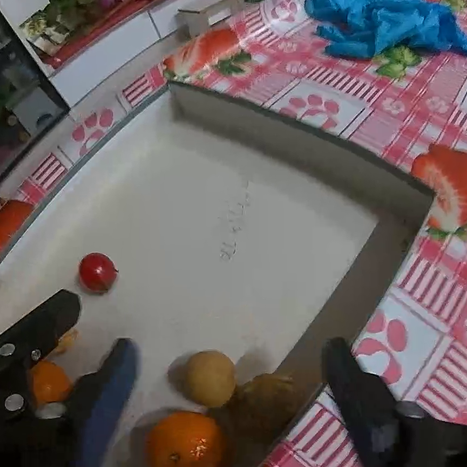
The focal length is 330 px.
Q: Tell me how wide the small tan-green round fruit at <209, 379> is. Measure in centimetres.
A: 2.3 cm
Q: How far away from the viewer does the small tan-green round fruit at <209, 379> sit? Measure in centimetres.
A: 14.2 cm
